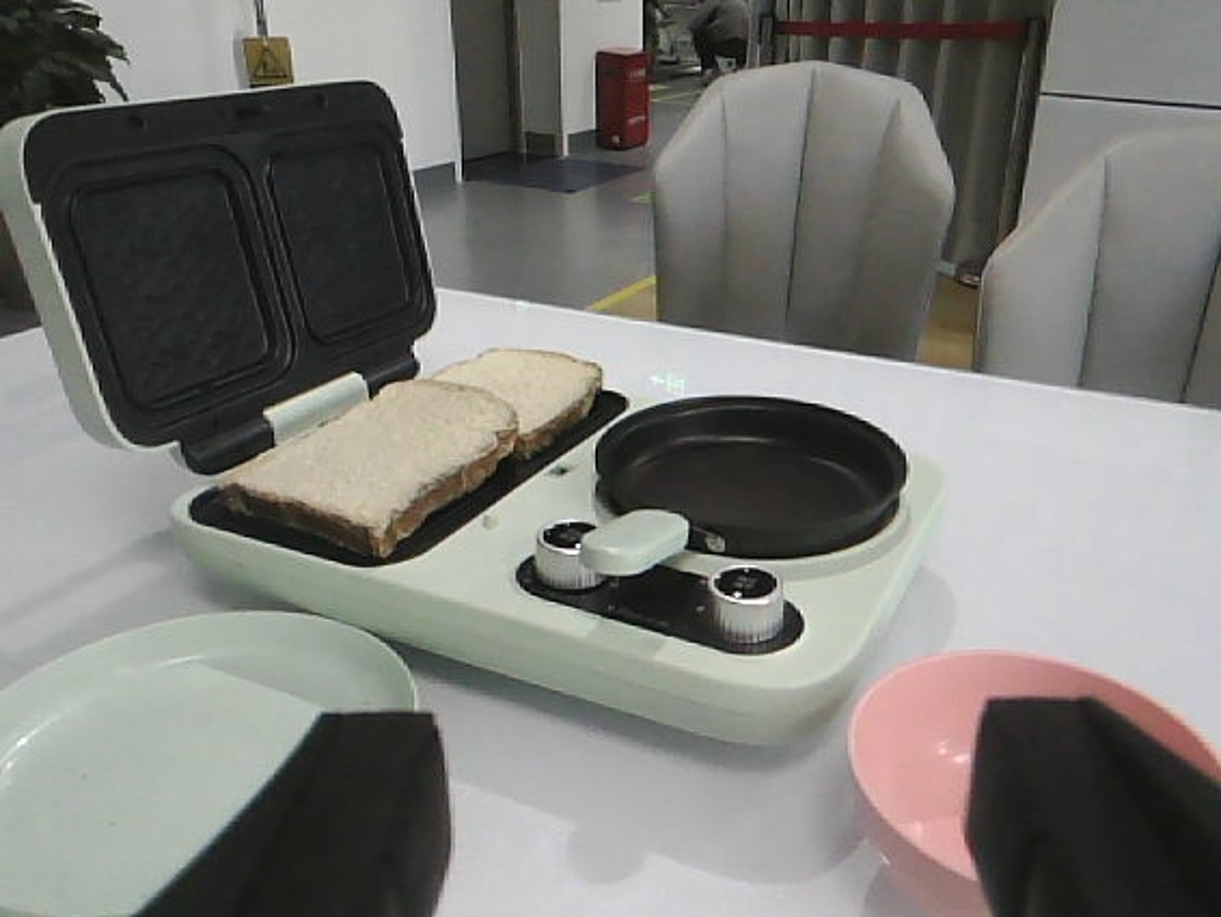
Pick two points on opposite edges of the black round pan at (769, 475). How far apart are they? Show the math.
Real size ≈ 15.6 cm
Opposite edges: (600, 477), (904, 477)
Size in pixels = 904 - 600 = 304 px
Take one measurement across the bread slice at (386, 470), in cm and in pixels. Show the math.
Real size ≈ 13.4 cm
Opposite edges: (285, 526), (509, 404)
Size in pixels = √((509 - 285)² + (526 - 404)²) = 255 px
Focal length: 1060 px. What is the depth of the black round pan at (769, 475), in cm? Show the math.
Distance = focal length × real size / size in pixels = 1060 × 15.6 / 304 = 54.4 cm
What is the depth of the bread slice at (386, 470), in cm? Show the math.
Distance = focal length × real size / size in pixels = 1060 × 13.4 / 255 = 55.7 cm
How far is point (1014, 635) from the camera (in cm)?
55.5
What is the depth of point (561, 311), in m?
1.04
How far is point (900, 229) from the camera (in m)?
1.70
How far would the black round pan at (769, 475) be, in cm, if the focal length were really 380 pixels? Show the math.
Distance = focal length × real size / size in pixels = 380 × 15.6 / 304 = 19.5 cm
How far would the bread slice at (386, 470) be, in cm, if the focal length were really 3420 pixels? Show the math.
Distance = focal length × real size / size in pixels = 3420 × 13.4 / 255 = 179.7 cm
